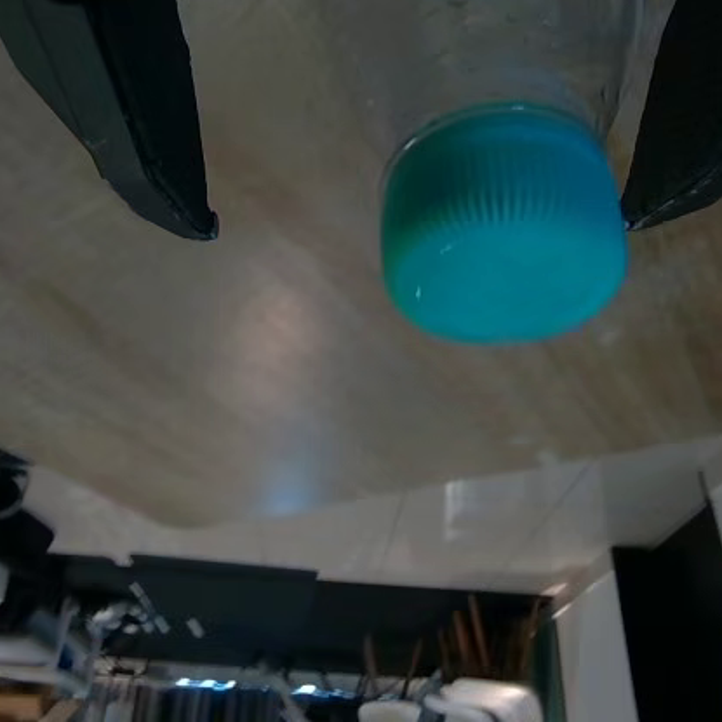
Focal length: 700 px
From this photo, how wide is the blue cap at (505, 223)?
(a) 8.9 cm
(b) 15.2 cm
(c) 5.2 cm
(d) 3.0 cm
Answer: d
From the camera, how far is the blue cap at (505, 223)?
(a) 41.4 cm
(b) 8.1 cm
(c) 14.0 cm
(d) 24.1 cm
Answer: b
